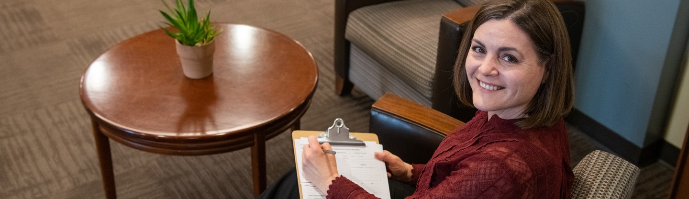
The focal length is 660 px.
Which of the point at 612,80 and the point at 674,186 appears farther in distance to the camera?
the point at 612,80

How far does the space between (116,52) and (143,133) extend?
525 millimetres

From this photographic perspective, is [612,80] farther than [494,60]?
Yes

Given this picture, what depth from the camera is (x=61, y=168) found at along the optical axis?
238 centimetres

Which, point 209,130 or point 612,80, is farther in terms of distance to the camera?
point 612,80

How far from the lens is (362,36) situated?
256 centimetres

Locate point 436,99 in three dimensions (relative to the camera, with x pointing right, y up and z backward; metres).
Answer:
(0.31, 0.00, -2.26)

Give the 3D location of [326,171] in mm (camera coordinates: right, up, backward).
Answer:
(-40, -156, -1427)

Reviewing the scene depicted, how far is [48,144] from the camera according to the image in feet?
8.25

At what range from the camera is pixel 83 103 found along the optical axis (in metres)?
1.92

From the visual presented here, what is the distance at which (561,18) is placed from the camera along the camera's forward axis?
1.20 metres

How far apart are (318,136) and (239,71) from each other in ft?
2.06

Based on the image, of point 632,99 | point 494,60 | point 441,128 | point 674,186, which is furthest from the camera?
point 632,99

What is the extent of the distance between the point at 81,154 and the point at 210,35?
84 centimetres

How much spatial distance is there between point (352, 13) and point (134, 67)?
2.95 feet

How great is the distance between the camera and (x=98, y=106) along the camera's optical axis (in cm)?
189

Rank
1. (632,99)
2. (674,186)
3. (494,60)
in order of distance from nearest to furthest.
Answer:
(494,60) < (674,186) < (632,99)

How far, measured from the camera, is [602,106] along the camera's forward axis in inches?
99.7

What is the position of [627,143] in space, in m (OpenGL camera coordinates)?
(1.06, -0.17, -2.50)

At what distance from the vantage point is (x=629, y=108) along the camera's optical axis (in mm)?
2424

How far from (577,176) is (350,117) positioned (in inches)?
58.4

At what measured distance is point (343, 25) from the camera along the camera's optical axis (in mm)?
2658

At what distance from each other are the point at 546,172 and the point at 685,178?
3.40 feet
